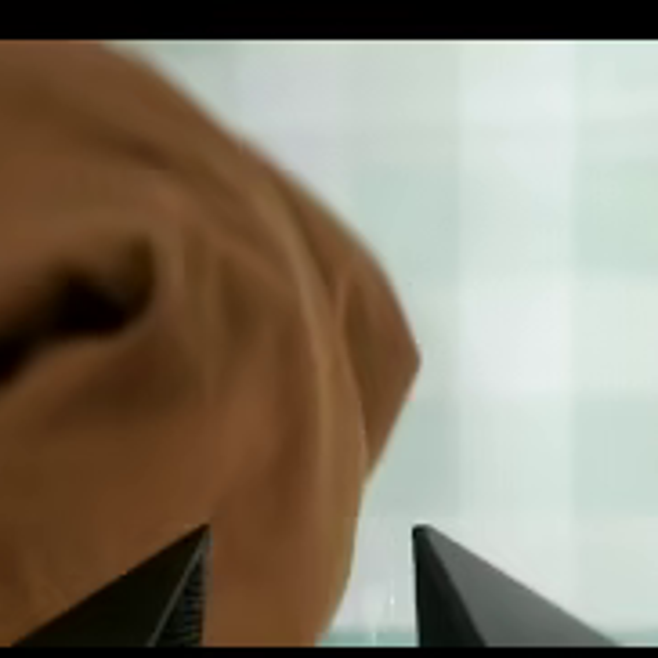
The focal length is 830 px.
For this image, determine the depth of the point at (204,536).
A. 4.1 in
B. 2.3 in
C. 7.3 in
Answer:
C. 7.3 in
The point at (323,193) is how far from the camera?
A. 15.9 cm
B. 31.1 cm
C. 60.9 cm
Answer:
B. 31.1 cm
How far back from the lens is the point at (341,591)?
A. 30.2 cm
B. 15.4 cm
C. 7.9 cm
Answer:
A. 30.2 cm
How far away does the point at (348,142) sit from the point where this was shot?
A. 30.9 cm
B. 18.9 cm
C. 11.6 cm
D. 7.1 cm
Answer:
A. 30.9 cm
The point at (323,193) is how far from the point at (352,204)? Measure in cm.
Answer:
1.2 cm.
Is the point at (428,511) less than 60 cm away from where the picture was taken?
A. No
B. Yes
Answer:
B. Yes
